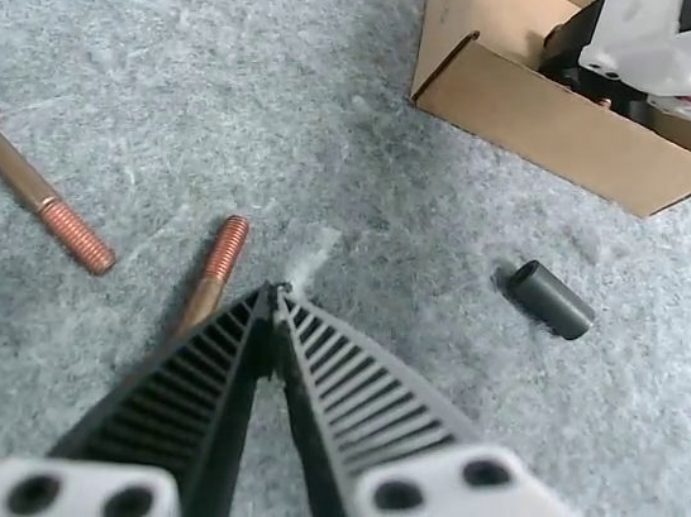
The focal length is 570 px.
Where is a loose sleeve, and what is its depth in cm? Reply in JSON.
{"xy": [552, 300], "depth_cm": 24.3}
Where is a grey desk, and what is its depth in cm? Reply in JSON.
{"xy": [219, 37], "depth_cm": 25.6}
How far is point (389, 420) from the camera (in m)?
0.087
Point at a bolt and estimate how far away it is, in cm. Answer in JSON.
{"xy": [214, 271], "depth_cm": 19.8}
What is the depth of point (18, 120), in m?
0.205
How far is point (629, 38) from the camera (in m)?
0.234
